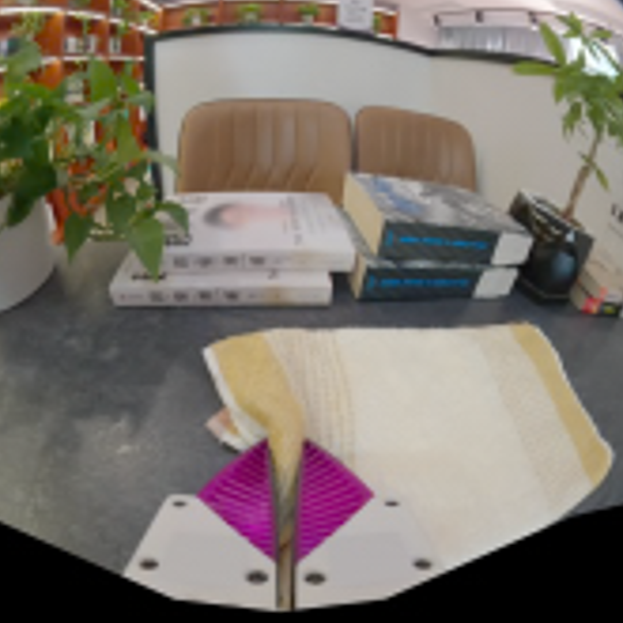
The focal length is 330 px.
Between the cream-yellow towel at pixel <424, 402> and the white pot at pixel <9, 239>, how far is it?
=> Estimated: 417 millimeters.
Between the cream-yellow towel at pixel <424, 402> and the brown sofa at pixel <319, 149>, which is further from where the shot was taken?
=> The brown sofa, by depth.
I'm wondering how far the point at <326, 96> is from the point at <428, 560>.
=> About 1327 millimeters, straight-line.
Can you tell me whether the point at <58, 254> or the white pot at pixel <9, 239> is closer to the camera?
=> Should be the white pot at pixel <9, 239>.
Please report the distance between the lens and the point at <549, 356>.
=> Looks like 251 millimeters.
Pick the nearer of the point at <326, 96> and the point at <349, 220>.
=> Should be the point at <349, 220>.
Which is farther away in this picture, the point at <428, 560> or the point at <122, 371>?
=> The point at <122, 371> is further away.
